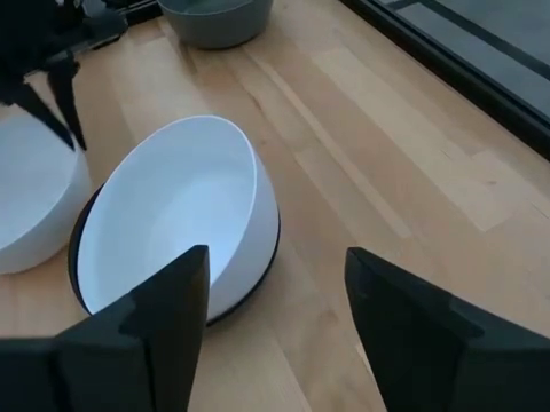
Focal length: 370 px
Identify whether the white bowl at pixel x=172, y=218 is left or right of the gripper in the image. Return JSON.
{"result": "left"}
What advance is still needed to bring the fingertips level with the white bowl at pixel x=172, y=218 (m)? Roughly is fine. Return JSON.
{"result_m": 0.19}
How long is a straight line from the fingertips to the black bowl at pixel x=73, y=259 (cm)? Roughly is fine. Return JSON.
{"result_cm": 22}
